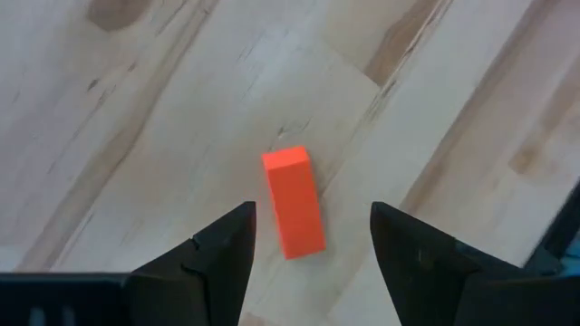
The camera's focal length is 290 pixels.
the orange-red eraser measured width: 2 centimetres
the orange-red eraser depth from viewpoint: 13 centimetres
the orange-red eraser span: 5 centimetres
